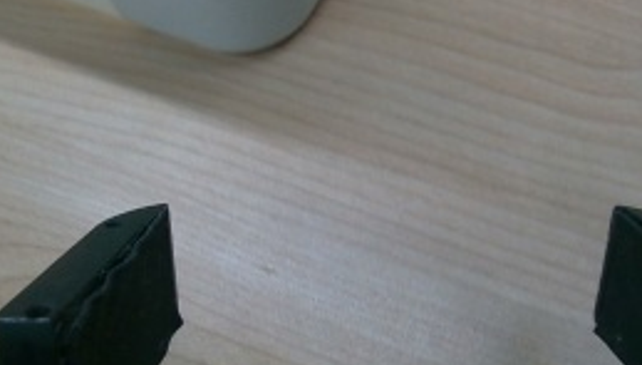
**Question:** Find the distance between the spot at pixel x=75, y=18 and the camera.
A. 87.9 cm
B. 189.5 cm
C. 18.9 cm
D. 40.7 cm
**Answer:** C.

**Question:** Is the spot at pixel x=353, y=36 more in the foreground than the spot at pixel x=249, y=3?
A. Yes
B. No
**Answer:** B.

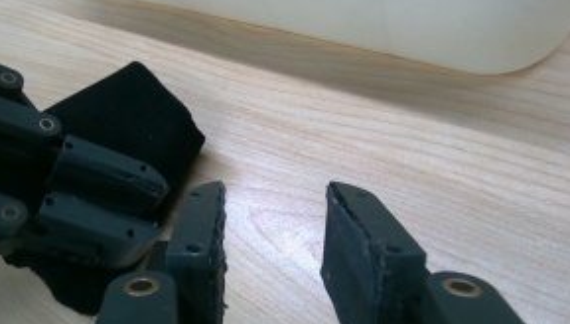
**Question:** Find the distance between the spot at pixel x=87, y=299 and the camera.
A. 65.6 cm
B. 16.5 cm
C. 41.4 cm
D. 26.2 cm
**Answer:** B.

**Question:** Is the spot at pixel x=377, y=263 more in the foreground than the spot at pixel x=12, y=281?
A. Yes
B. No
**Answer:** A.

